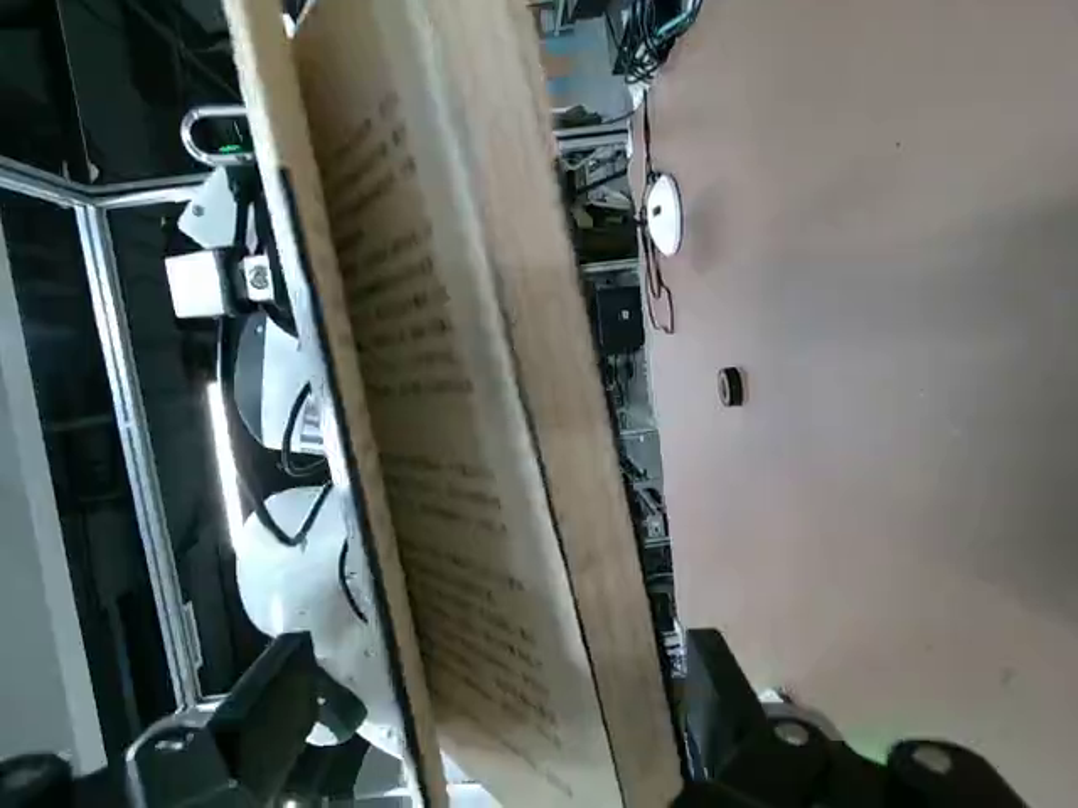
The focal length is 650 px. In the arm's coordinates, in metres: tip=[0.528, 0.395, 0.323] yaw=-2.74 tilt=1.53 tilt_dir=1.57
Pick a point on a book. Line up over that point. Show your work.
Book: pixel (401, 133)
Going straight down, the gripper lands at: (505, 635)
Offset right in the image ~ -0.083 m
Offset up in the image ~ 0.075 m
Image right, in the arm's axes = (cos(yaw), sin(yaw)) = (cos(-2.74), sin(-2.74)) = (-0.920, -0.391)
Image up, in the arm's axes = (-sin(yaw), cos(yaw)) = (0.391, -0.920)
Move = offset right * image right + offset up * image up = -0.083 * (-0.920, -0.391) + 0.075 * (0.391, -0.920) = (0.106, -0.037) m
Goal = tip + move = (0.528, 0.395) + (0.106, -0.037) = (0.634, 0.358) m
Length of the move = sqrt(0.106**2 + (-0.037)**2) = 0.112 m
Already lined up (within 0.02 m)? 0.112 >= 0.02, so no
